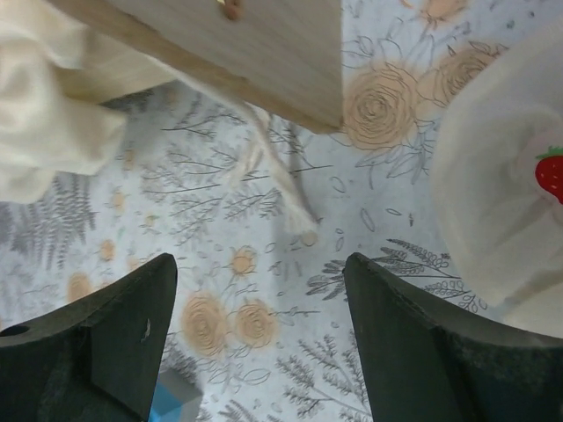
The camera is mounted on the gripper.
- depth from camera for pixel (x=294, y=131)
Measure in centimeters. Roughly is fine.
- 22 cm
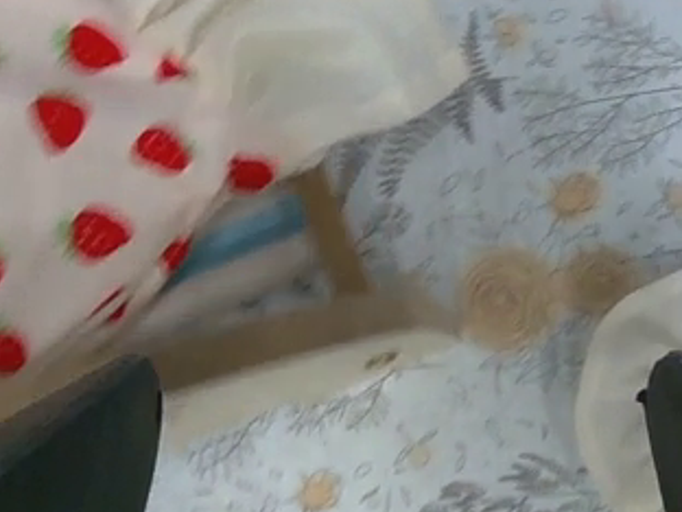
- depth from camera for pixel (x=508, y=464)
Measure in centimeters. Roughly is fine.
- 41 cm
